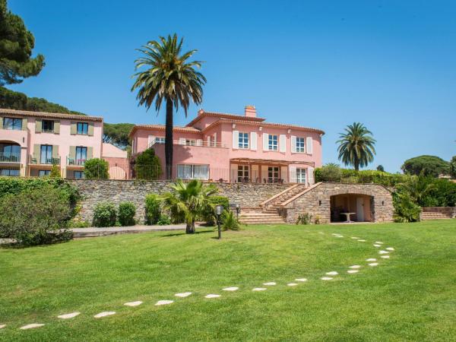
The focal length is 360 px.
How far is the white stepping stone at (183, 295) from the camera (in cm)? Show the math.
Endpoints: (174, 295), (192, 293)
Actual span ~ 36.3 cm
Apparent span = sqrt((192 - 174)**2 + (295 - 293)**2) = 18 px
Distance from the camera = focal length * actual span / apparent span = 360 * 36.3 / 18 = 726.0 cm
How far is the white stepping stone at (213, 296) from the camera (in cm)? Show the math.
Endpoints: (204, 296), (221, 295)
Actual span ~ 31.4 cm
Apparent span = sqrt((221 - 204)**2 + (296 - 295)**2) = 17 px
Distance from the camera = focal length * actual span / apparent span = 360 * 31.4 / 17 = 664.9 cm
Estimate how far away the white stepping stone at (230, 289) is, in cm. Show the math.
Endpoints: (222, 289), (238, 289)
Actual span ~ 34.5 cm
Apparent span = 238 - 222 = 16 px
Distance from the camera = focal length * actual span / apparent span = 360 * 34.5 / 16 = 776.2 cm
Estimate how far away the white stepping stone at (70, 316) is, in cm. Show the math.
Endpoints: (57, 317), (80, 313)
Actual span ~ 39.4 cm
Apparent span = sqrt((80 - 57)**2 + (317 - 313)**2) = 23 px
Distance from the camera = focal length * actual span / apparent span = 360 * 39.4 / 23 = 616.7 cm
